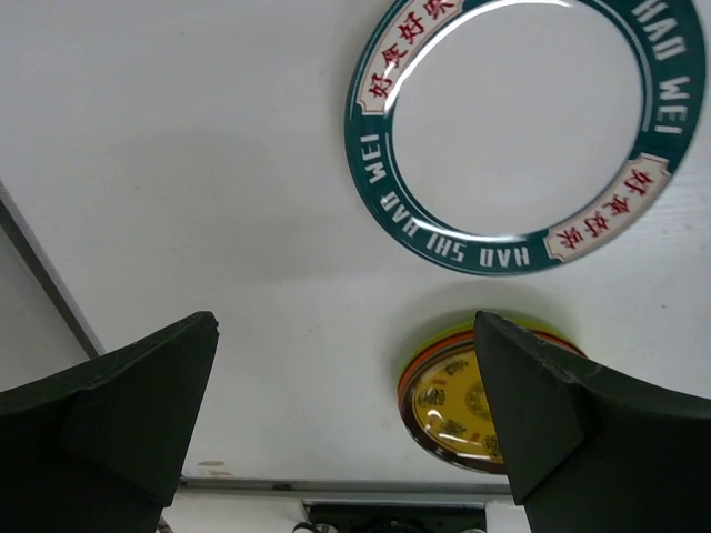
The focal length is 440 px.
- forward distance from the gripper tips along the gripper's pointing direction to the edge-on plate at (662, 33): 14 centimeters
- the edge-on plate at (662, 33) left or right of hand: Right
